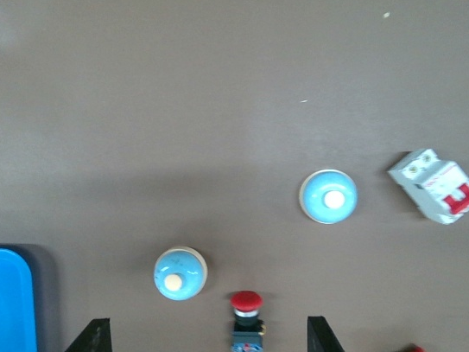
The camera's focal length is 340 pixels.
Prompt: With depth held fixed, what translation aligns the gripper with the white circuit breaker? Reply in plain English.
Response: 0.212 meters right and 0.058 meters up should do it.

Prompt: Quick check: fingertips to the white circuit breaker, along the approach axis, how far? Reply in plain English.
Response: The white circuit breaker: 0.166 meters.

